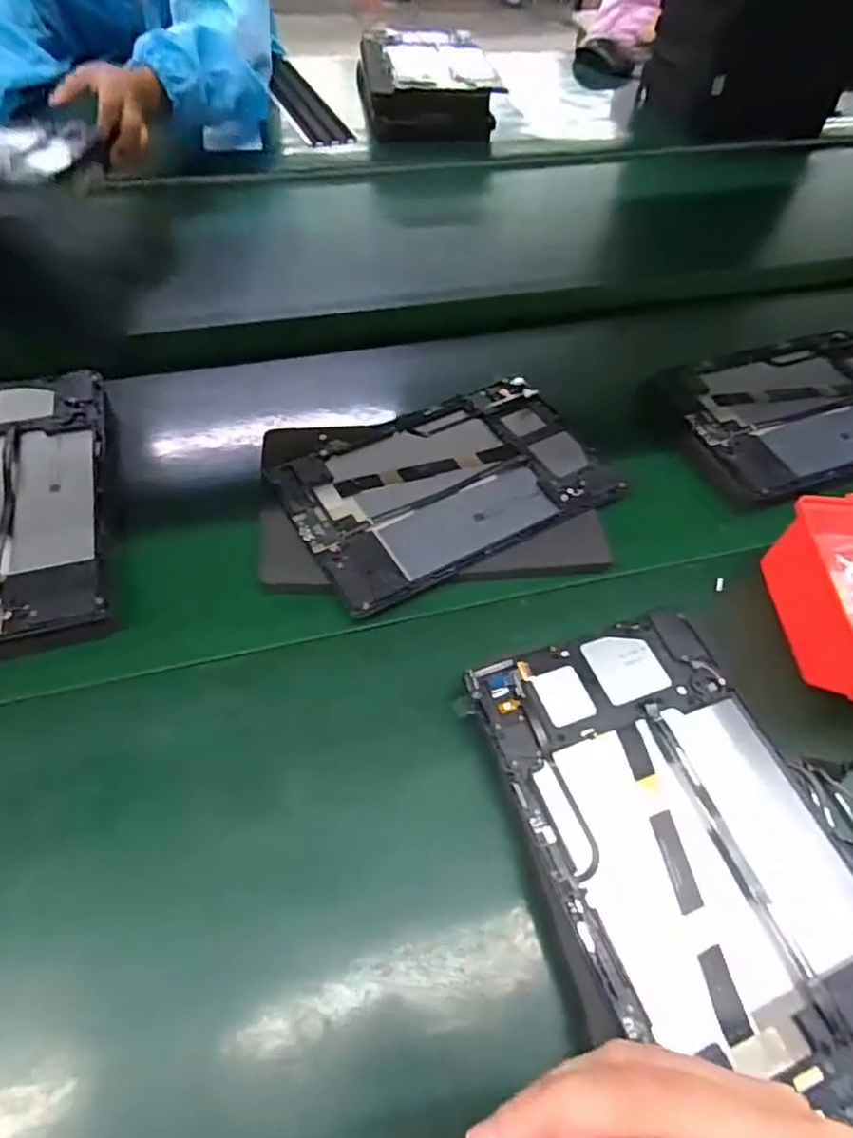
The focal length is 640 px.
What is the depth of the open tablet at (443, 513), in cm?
48.5
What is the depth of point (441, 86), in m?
0.847
